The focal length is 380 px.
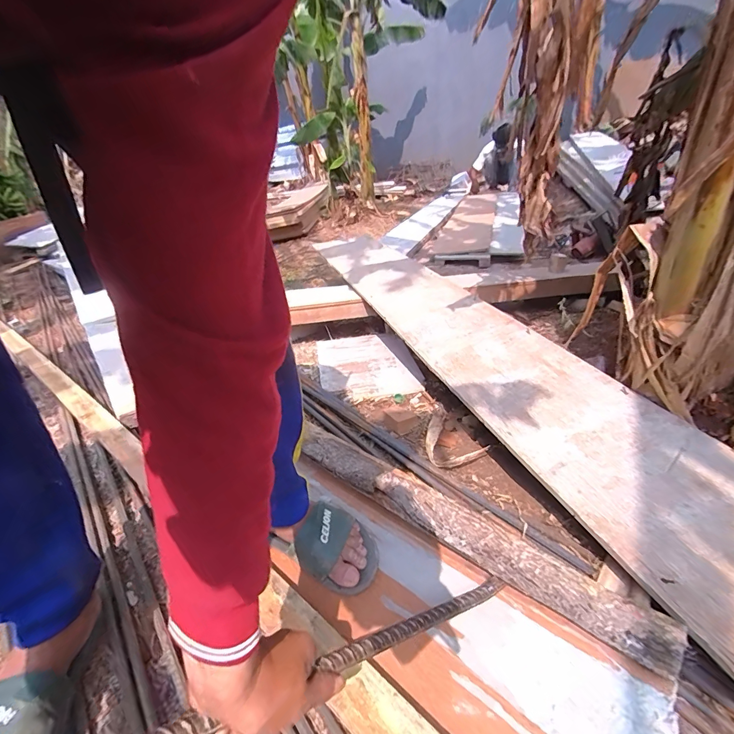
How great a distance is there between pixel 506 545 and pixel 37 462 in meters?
0.598

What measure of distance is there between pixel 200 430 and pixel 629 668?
1.740 feet

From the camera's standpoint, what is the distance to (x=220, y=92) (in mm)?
155

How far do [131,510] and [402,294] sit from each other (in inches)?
38.00

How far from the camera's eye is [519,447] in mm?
666

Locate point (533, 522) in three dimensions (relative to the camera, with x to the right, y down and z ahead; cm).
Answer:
(27.3, 25.6, 62.5)

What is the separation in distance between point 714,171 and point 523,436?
0.473 m

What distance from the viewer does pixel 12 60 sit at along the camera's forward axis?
0.164 m

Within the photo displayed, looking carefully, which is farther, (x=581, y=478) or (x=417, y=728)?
(x=581, y=478)

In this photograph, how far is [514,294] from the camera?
143.3 centimetres

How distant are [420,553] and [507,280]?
1.163m

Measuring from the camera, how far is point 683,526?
0.508 metres

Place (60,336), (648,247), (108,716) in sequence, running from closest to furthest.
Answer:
1. (108,716)
2. (648,247)
3. (60,336)

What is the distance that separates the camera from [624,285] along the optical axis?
747mm

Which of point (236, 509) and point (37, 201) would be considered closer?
point (236, 509)

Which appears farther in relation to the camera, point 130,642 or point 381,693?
point 130,642

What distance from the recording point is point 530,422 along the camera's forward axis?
720mm

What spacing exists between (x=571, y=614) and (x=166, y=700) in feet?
1.744

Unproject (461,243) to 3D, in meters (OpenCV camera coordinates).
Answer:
(0.580, -0.754, 2.326)

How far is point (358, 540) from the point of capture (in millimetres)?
600

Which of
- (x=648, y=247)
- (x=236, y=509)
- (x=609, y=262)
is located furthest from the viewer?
(x=609, y=262)

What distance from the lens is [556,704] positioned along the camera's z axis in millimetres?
414

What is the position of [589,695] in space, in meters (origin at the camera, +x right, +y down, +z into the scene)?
(0.242, 0.358, 0.414)
